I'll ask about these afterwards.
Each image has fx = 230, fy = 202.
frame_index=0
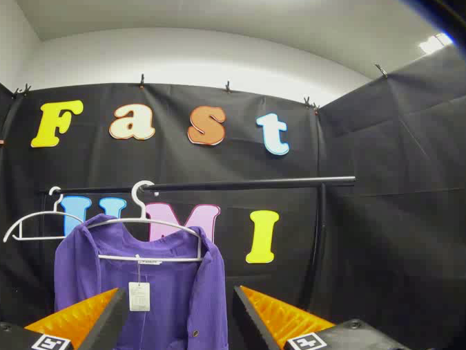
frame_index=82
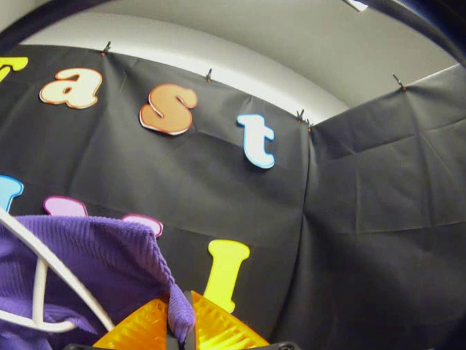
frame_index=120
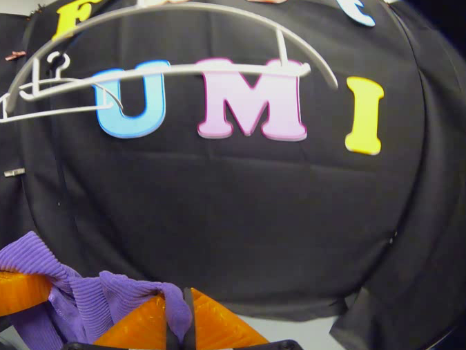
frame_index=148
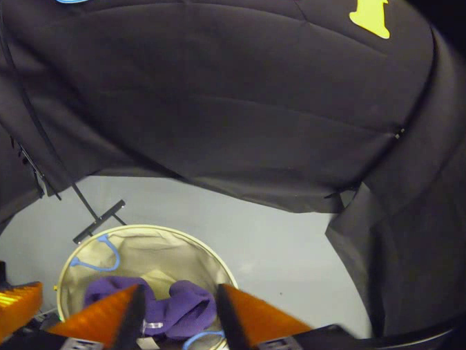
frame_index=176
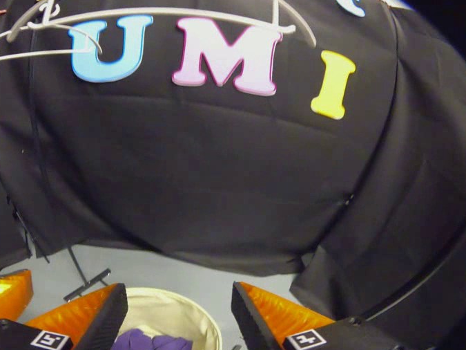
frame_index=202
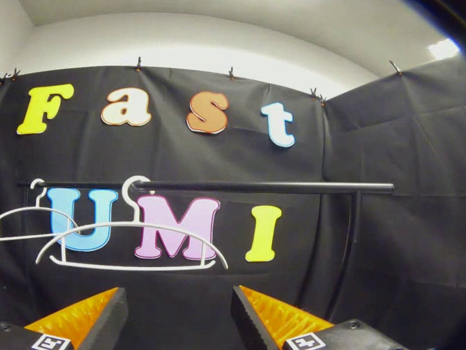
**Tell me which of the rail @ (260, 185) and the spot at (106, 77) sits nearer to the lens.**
the rail @ (260, 185)

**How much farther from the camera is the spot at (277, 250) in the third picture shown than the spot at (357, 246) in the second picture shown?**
5.9 inches

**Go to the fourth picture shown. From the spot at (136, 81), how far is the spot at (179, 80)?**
6.0 inches

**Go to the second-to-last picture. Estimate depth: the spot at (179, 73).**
25.4 inches

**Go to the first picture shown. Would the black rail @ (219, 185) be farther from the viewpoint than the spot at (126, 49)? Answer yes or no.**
no

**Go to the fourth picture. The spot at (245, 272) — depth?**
33.7 inches

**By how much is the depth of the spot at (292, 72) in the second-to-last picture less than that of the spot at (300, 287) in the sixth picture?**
15.3 inches

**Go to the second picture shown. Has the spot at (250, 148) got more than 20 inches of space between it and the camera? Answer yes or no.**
yes

